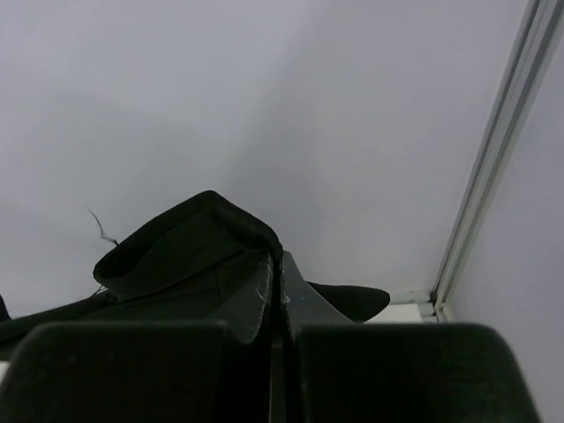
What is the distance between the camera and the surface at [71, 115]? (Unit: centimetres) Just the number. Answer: 45.0
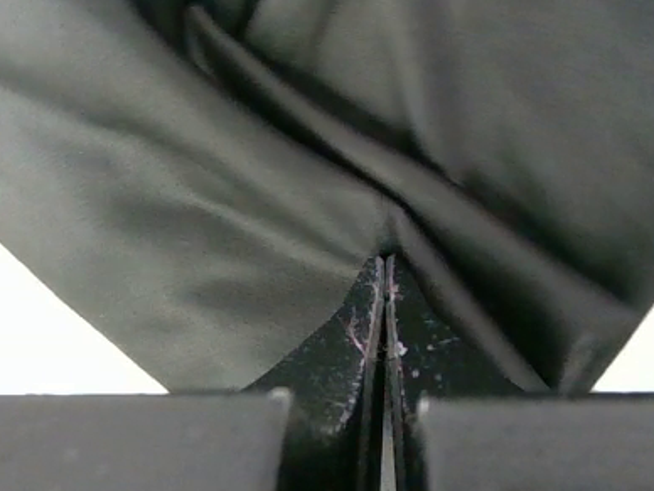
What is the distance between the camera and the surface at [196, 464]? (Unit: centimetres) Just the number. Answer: 3.4
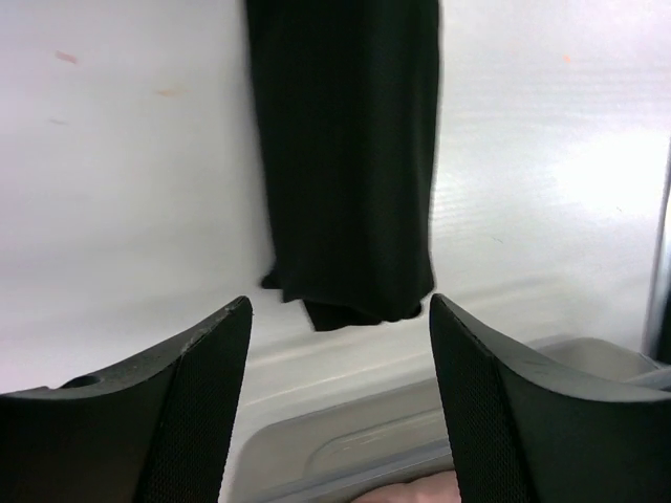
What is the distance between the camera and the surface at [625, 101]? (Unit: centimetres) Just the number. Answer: 24.9
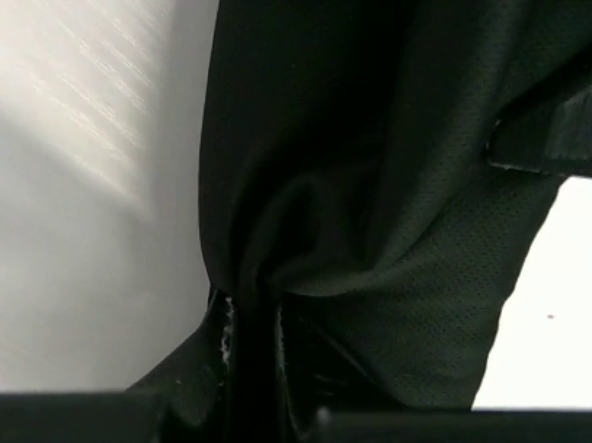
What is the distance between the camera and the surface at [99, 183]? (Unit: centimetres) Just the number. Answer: 13.1
